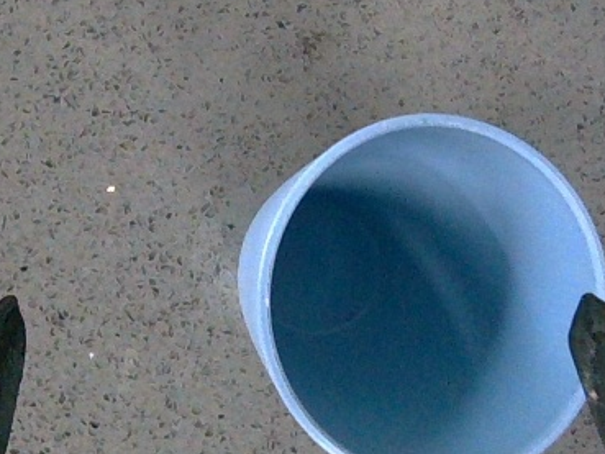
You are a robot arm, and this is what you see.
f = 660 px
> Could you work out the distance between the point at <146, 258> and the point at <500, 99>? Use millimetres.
151 millimetres
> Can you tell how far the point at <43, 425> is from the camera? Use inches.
9 inches
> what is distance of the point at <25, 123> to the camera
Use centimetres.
22 centimetres
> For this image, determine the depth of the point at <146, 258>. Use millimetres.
227 millimetres
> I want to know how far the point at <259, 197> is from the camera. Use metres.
0.24 metres
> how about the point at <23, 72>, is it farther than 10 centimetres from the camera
Yes
